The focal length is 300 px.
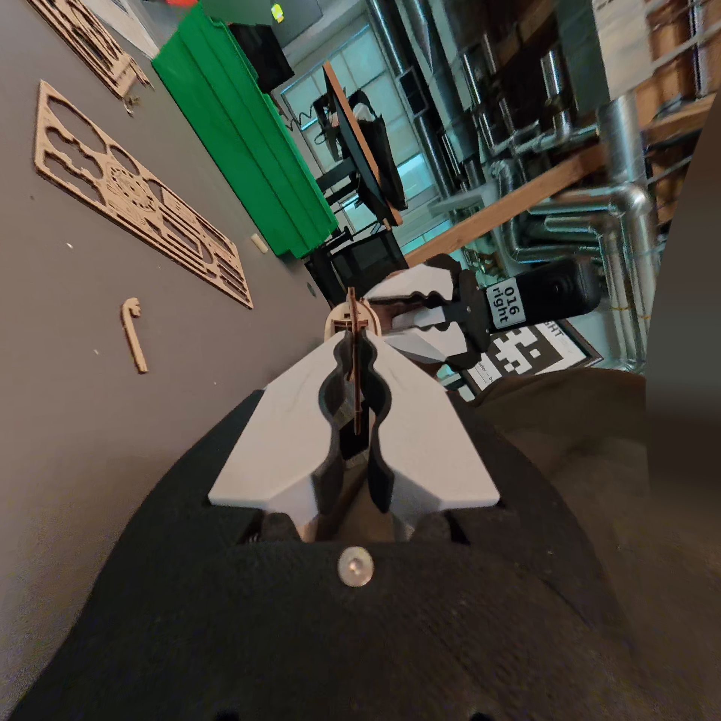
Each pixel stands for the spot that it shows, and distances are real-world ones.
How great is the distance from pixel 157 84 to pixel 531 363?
2.904 ft

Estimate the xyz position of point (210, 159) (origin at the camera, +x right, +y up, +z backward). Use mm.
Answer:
(-201, 268, -404)

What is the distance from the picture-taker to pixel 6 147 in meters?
0.14

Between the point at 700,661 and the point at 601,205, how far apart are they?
113.97 inches

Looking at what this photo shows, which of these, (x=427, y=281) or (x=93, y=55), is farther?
(x=93, y=55)

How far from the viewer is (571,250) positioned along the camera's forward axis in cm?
303.2

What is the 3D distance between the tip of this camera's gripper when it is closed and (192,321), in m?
0.13

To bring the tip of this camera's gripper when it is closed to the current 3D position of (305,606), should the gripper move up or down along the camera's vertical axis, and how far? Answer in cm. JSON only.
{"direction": "down", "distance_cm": 5.2}

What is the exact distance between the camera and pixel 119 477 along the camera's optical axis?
12.0cm

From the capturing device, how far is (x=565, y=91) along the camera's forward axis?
7.483 ft

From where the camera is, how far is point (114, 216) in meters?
0.18

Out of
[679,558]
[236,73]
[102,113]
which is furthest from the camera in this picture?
[236,73]

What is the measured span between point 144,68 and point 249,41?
9.722ft

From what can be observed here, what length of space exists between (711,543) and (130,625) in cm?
24.6

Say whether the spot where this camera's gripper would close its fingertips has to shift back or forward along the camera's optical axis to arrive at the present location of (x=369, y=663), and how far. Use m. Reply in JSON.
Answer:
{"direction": "back", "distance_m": 0.112}

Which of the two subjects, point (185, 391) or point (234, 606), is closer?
point (234, 606)

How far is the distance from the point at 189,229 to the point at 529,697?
0.32m

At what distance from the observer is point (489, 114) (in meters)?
3.80

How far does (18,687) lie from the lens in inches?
2.98

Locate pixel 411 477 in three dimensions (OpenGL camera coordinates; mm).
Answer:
(12, -27, -69)

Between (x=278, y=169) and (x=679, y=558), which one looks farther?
(x=278, y=169)

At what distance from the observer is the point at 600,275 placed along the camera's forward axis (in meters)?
2.97

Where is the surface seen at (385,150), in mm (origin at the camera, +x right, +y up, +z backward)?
(117, 998, -1440)

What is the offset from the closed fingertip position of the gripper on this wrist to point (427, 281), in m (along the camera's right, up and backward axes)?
(0.045, 0.039, -0.053)

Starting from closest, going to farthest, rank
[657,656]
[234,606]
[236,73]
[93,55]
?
[234,606]
[657,656]
[93,55]
[236,73]

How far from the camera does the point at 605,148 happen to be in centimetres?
216.0

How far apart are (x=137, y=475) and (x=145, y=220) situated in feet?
0.58
